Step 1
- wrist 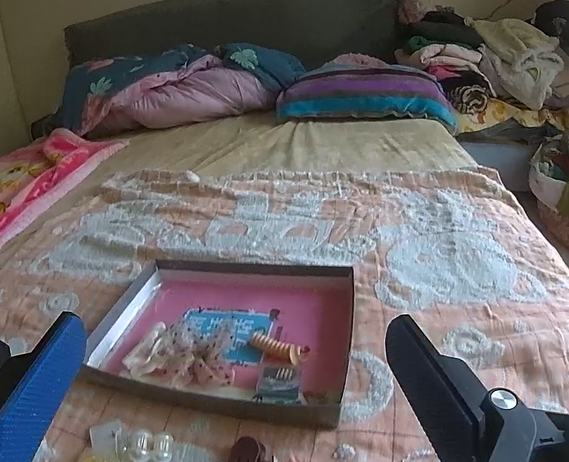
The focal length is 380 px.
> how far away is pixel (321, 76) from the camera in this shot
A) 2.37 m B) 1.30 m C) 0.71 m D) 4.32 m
B
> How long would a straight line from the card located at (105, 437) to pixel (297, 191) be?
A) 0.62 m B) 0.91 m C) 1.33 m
A
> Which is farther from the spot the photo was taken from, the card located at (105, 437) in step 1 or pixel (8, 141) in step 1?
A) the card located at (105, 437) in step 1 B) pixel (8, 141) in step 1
B
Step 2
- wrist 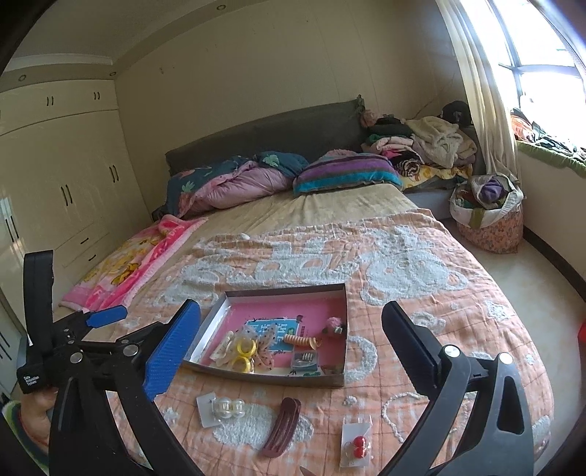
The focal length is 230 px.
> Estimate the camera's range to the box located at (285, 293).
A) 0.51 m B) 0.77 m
A
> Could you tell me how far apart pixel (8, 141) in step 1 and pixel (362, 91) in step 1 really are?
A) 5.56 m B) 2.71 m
B
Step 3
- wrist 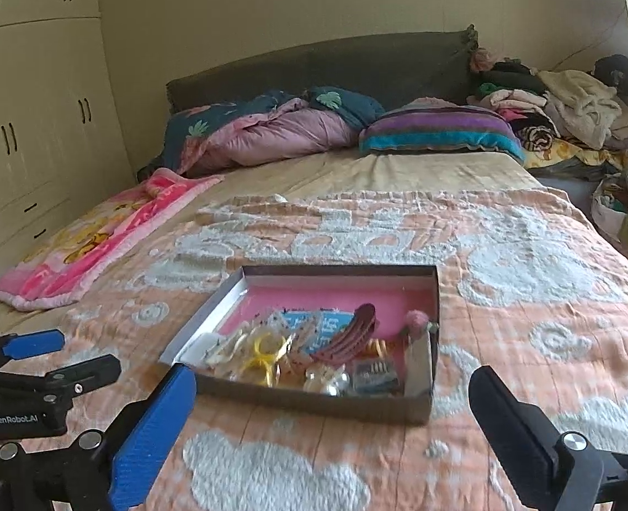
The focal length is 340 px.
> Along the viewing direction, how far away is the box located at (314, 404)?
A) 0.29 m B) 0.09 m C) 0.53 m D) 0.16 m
A
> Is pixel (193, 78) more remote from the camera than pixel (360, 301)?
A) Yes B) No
A
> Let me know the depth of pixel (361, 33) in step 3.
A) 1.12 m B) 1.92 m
B
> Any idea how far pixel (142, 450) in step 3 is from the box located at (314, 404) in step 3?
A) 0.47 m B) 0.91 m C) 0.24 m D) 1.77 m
C
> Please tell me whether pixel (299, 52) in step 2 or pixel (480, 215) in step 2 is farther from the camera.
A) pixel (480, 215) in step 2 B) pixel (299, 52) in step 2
B
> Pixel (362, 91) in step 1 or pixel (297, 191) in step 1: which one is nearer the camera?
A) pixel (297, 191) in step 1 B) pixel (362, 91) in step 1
A
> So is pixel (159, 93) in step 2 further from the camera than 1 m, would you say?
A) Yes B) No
A
